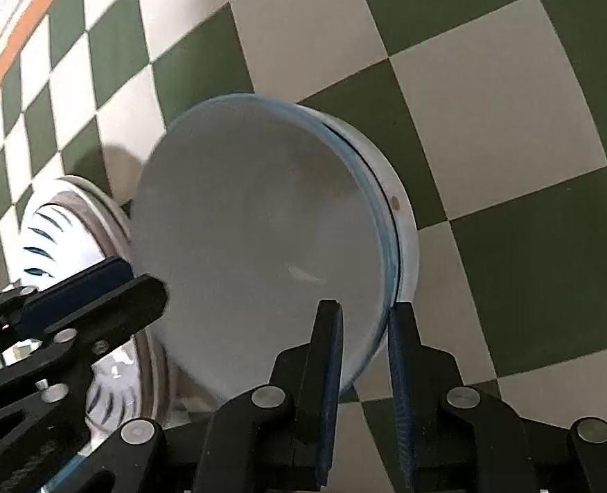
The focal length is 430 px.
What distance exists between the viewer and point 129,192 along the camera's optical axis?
0.890ft

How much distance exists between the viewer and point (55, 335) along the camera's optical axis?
131mm

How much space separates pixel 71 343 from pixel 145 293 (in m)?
0.04

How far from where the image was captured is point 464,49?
150mm

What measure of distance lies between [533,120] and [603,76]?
3.5 centimetres

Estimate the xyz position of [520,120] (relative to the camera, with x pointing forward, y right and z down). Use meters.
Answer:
(0.145, 0.083, -0.048)

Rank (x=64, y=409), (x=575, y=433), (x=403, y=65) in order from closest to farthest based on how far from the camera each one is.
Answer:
1. (x=575, y=433)
2. (x=64, y=409)
3. (x=403, y=65)

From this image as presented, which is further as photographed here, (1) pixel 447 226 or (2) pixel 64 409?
(1) pixel 447 226

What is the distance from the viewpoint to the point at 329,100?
18.5 cm

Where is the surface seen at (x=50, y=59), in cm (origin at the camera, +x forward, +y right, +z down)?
(31.7, -24.1, -16.2)

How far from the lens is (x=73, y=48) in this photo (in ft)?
0.96

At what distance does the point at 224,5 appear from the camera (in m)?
0.21

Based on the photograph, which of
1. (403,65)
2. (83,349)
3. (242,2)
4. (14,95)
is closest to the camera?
(83,349)

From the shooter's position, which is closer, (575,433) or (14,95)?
(575,433)

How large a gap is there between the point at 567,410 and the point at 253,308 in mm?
148

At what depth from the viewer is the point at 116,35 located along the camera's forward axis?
0.849ft

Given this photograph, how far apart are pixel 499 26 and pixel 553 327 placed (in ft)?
0.41

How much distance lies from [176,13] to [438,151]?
0.18 metres

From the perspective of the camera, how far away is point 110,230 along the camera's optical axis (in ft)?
0.80

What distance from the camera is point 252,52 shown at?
0.20 metres

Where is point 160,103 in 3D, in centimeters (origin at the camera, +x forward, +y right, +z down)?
(24.2, -9.0, -8.5)

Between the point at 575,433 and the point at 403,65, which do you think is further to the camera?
the point at 403,65

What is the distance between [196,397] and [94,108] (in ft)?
0.71
